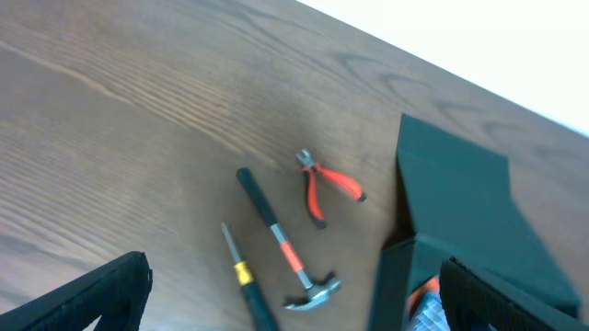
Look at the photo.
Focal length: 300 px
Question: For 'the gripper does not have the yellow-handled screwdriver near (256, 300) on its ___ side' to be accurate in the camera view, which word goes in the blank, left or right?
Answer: right

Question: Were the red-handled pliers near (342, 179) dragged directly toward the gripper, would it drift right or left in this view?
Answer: left

